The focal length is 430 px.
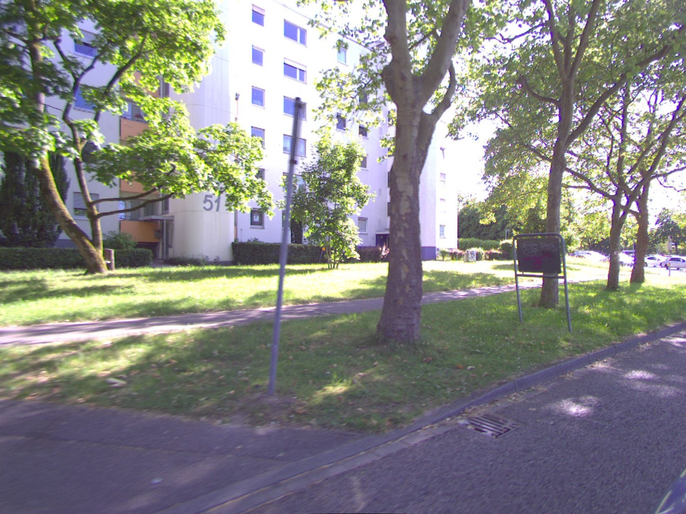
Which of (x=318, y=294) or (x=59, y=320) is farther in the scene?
(x=318, y=294)

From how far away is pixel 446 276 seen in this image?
19.7 m

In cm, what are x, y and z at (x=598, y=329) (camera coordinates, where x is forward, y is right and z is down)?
(721, 444, 121)

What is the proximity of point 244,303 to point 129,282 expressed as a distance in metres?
4.43

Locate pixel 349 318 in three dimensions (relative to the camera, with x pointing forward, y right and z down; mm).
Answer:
(7962, 124, 1111)

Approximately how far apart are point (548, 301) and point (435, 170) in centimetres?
2844

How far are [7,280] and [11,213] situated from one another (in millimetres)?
7715

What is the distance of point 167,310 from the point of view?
893 cm

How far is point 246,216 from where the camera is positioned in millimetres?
29575

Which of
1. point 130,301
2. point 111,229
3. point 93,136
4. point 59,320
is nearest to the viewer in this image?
point 59,320

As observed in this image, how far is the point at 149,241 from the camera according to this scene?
84.8 feet

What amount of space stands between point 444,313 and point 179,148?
815 cm

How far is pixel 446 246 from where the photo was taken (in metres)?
46.5

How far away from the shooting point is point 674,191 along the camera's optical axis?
24627 mm

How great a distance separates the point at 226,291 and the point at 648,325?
9.83 meters

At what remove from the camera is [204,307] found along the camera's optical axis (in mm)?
9457

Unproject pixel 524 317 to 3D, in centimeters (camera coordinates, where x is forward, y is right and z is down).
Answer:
(804, 349, 112)

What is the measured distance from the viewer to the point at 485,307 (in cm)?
1019

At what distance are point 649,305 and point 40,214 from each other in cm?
2202

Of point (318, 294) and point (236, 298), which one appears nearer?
point (236, 298)

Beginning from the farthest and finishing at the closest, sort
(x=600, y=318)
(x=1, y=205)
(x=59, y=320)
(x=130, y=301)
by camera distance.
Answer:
(x=1, y=205)
(x=130, y=301)
(x=600, y=318)
(x=59, y=320)

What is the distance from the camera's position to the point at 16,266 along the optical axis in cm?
1725
